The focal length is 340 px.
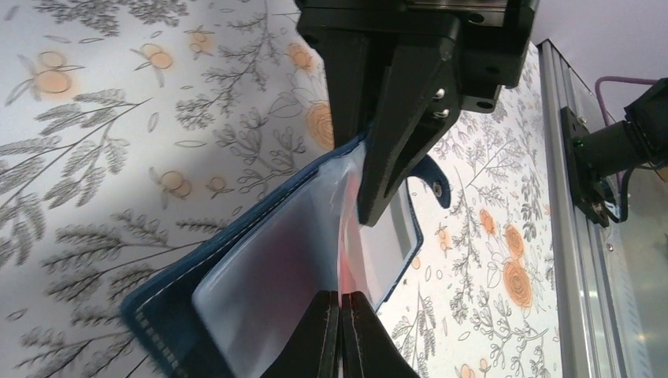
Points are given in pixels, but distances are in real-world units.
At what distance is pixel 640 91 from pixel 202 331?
90.2 centimetres

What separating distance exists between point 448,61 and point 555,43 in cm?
70.6

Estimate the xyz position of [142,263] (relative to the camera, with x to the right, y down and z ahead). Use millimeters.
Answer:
(-76, 30, 133)

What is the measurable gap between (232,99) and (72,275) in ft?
0.362

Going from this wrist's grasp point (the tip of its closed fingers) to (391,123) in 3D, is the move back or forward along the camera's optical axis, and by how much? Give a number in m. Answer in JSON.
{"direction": "forward", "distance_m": 0.040}

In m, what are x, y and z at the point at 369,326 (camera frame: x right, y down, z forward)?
(0.007, 0.029, 0.071)

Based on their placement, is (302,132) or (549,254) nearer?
(302,132)

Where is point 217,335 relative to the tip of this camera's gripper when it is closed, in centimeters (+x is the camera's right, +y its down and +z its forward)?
(-3.3, 0.5, -0.5)

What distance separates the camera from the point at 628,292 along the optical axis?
405 mm

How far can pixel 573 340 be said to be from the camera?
0.300 metres

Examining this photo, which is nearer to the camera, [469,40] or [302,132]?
[469,40]

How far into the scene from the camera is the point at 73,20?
6.02 inches

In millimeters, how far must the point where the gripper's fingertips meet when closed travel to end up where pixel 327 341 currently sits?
27

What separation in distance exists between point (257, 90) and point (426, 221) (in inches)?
5.70

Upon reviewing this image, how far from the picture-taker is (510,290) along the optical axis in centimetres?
27.2

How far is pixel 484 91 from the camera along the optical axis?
0.159 m

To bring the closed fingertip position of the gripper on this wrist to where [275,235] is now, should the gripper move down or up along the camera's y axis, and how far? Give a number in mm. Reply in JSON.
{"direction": "up", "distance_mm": 20}

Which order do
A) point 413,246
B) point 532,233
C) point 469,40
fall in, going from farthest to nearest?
1. point 532,233
2. point 413,246
3. point 469,40

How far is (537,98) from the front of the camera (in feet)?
1.632

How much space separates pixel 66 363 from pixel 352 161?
0.391 feet

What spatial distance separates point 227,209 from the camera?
162mm

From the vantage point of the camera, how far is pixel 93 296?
12.1cm

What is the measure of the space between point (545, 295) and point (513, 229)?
64 mm

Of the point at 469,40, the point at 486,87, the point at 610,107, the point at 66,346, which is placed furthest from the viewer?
the point at 610,107

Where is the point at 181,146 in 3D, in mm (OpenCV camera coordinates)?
(-73, -19, 160)

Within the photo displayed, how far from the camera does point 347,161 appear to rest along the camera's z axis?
0.437ft

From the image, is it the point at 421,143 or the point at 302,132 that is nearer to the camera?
the point at 421,143
